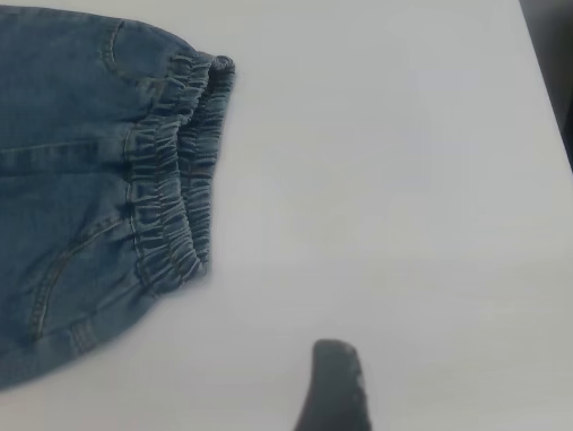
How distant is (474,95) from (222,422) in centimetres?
34.0

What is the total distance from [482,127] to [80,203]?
0.323m

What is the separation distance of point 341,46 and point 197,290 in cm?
27.5

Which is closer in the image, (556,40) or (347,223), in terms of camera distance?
(347,223)

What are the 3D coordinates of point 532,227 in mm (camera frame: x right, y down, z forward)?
(177, 9, 508)

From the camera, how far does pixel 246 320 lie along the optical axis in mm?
468

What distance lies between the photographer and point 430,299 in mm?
475

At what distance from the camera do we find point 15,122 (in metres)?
0.573

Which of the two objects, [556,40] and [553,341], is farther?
[556,40]

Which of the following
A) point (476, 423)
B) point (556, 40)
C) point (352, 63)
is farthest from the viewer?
point (556, 40)

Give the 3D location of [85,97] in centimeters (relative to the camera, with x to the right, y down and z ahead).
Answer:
(-17.3, -10.1, 58.5)

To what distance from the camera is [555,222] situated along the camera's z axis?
510mm

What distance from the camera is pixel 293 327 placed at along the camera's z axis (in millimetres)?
464

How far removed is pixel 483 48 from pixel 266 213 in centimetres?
25.9

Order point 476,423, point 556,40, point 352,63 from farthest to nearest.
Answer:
point 556,40, point 352,63, point 476,423

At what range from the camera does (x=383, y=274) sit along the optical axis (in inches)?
19.16

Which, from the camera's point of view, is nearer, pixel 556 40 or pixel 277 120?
pixel 277 120

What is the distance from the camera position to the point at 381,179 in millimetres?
535

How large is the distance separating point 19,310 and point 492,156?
368 mm

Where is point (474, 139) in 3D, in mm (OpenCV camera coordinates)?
(149, -61, 557)

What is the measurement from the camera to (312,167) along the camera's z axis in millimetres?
544

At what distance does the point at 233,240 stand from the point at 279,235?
34 mm

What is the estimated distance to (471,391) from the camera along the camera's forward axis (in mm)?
437
